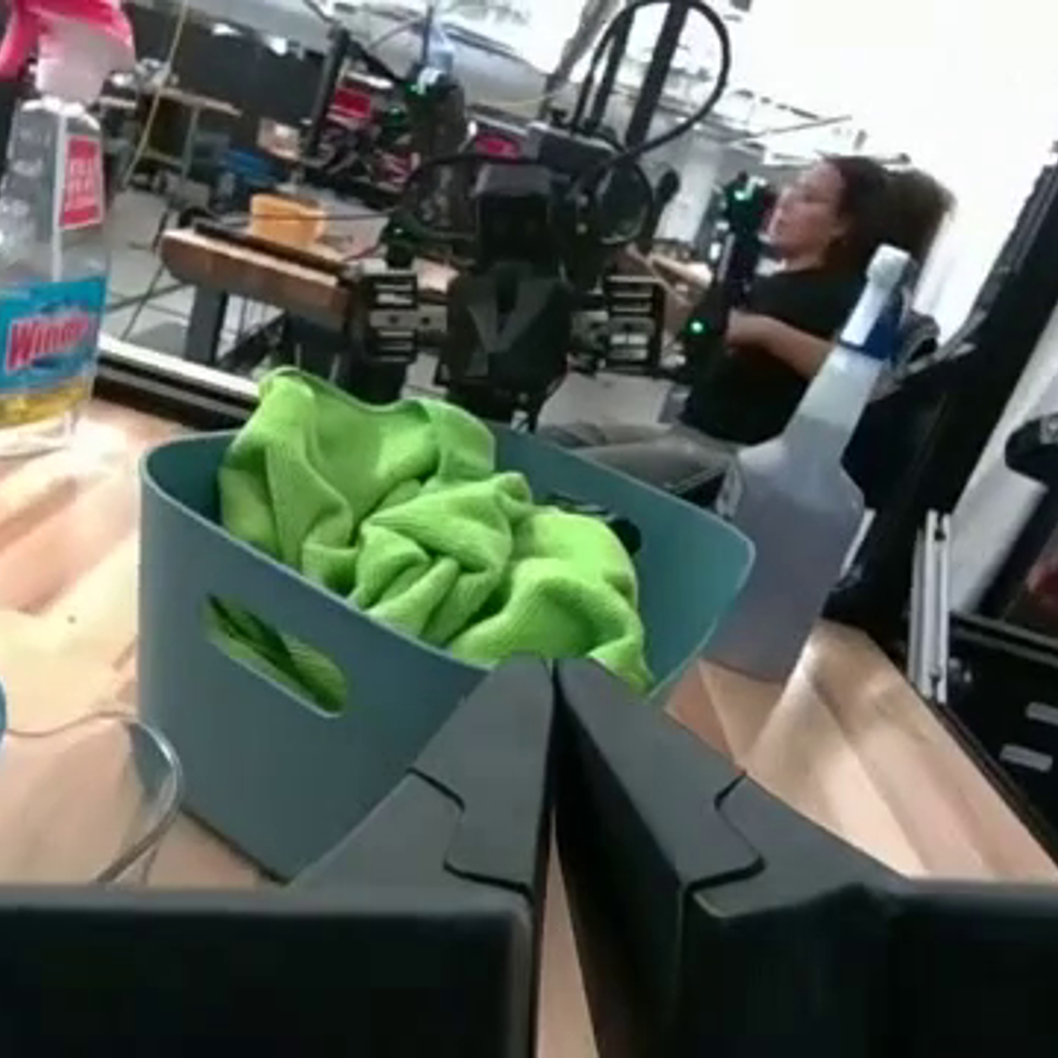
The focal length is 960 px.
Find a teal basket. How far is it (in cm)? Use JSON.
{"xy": [292, 765], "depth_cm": 31.0}
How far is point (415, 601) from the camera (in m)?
0.335
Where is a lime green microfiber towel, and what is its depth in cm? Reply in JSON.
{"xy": [368, 498], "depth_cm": 41.0}
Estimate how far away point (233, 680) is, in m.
0.311
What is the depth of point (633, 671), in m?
0.317
